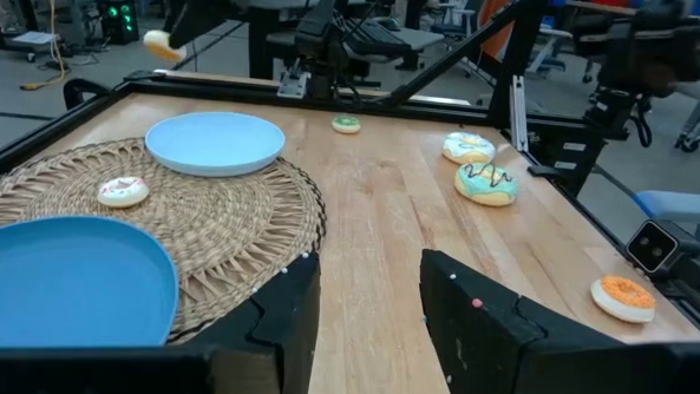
1. Does the donut near (620, 296) lie on the left-hand or right-hand side of the gripper?
right
2. on the wrist cam picture how far up or down is the donut near (620, 296) from where the fingers aim
Give it in centimetres.
down by 14.7 cm
3. Determine the axial distance between the fingertips and the donut near (620, 296). Give it in centimetres.
19.2 cm
